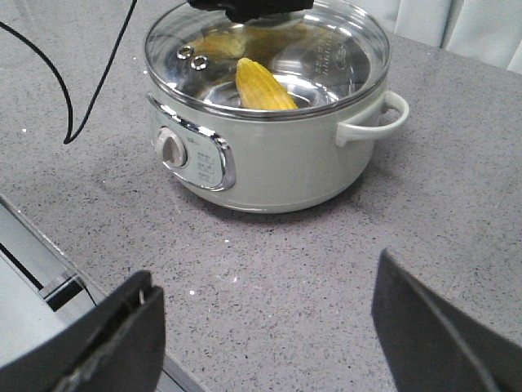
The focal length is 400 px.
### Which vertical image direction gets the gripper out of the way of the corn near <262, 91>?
down

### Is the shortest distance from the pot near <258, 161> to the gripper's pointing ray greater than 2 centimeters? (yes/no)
yes

